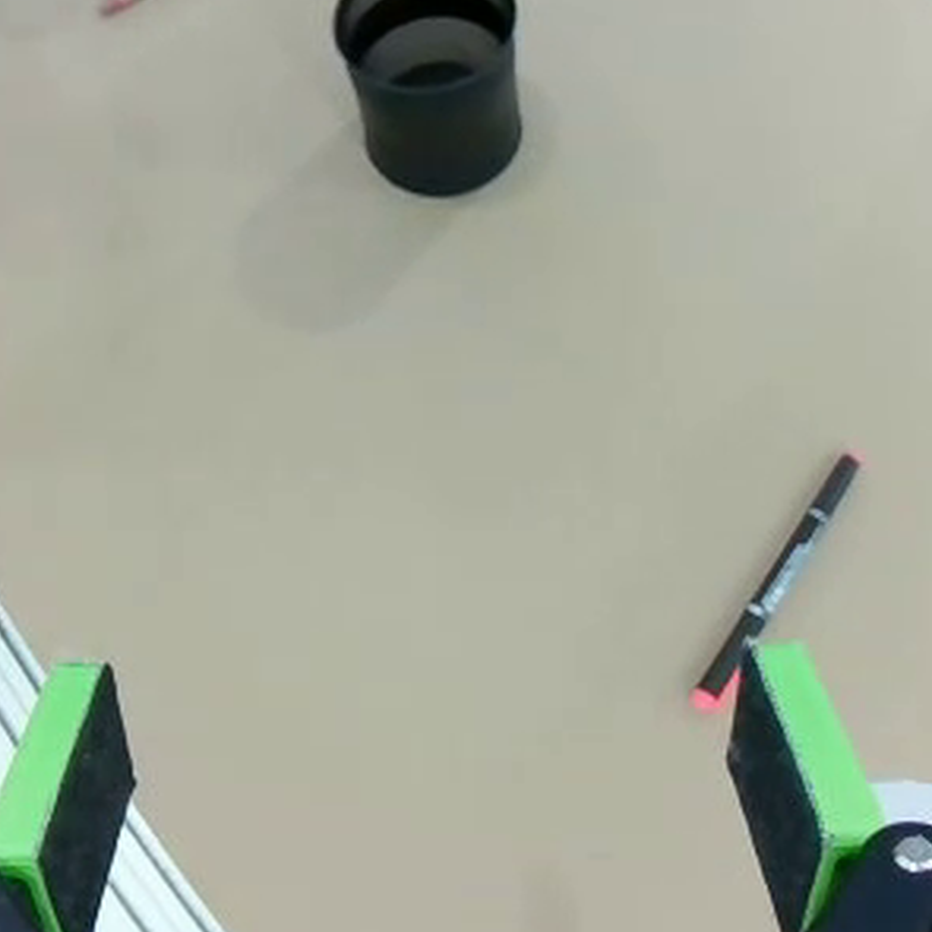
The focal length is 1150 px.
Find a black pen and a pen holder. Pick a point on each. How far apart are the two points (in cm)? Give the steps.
Black pen: pixel (766, 595), depth ≈ 48.0 cm
Pen holder: pixel (428, 14), depth ≈ 55.0 cm
Difference in the image plane ≈ 31.0 cm
Depth difference = 55.0 - 48.0 = 7.0 cm
Total distance = √(difference in the image plane² + depth difference²) = √(31.0² + 7.0²) = 31.8 cm
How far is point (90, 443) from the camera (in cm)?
55.1
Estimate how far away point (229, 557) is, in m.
0.524
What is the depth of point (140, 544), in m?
0.531
